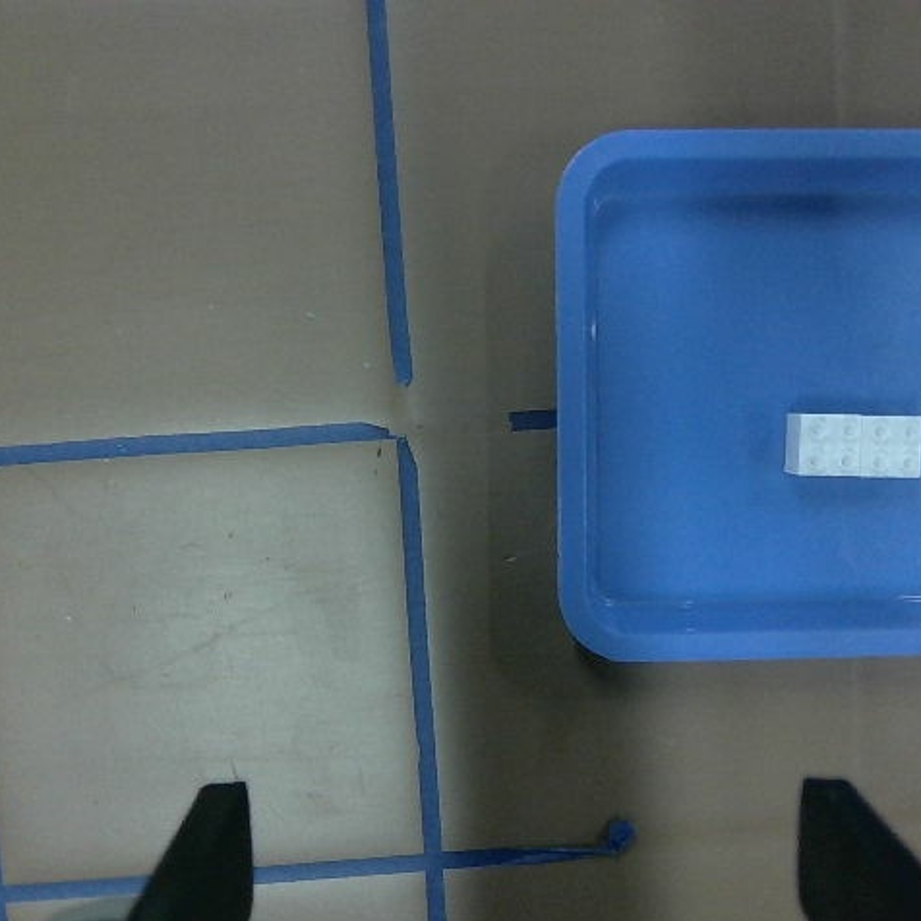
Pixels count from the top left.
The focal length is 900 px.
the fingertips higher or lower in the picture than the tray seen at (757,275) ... lower
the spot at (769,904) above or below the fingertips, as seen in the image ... below
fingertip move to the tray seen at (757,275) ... right: 146mm, then up: 126mm, then forward: 330mm
